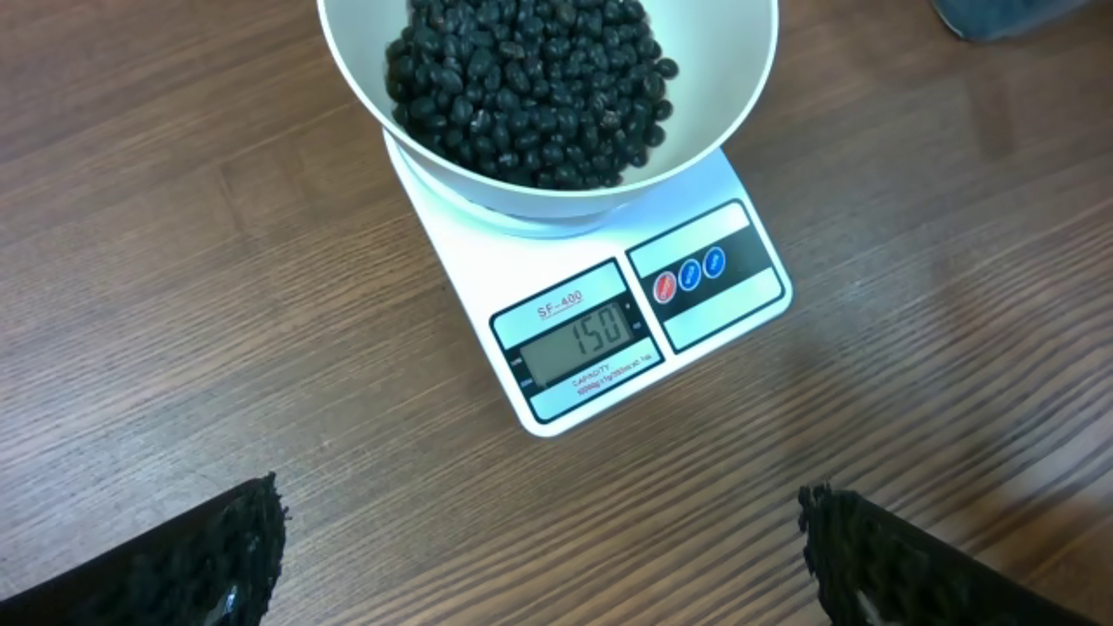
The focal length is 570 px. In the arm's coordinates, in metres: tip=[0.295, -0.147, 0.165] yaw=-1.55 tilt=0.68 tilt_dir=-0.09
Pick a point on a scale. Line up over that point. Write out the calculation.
Scale: at (604, 296)
Where the gripper would land: (521, 465)
Error right in the picture ≈ 0.037 m
Error up in the picture ≈ 0.078 m
Picture right, in the arm's axes = (cos(yaw), sin(yaw)) = (cos(-1.55), sin(-1.55)) = (0.021, -1.000)
Picture up, in the arm's axes = (-sin(yaw), cos(yaw)) = (1.000, 0.021)
Move = error right * picture right + error up * picture up = 0.037 * (0.021, -1.000) + 0.078 * (1.000, 0.021) = (0.079, -0.035) m
Target = tip + move = (0.295, -0.147) + (0.079, -0.035) = (0.374, -0.182) m
Distance to move = sqrt(0.079^2 + (-0.035)^2) = 0.086 m
Lined up before moving (within 0.02 m)? 0.086 >= 0.02, so no
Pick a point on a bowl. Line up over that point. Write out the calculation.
Bowl: at (717, 33)
Where the gripper would land: (521, 465)
Error right in the picture ≈ 0.078 m
Error up in the picture ≈ 0.184 m
Picture right, in the arm's axes = (cos(yaw), sin(yaw)) = (cos(-1.55), sin(-1.55)) = (0.021, -1.000)
Picture up, in the arm's axes = (-sin(yaw), cos(yaw)) = (1.000, 0.021)
Move = error right * picture right + error up * picture up = 0.078 * (0.021, -1.000) + 0.184 * (1.000, 0.021) = (0.186, -0.074) m
Target = tip + move = (0.295, -0.147) + (0.186, -0.074) = (0.481, -0.221) m
Distance to move = sqrt(0.186^2 + (-0.074)^2) = 0.200 m
Lined up before moving (within 0.02 m)? 0.200 >= 0.02, so no
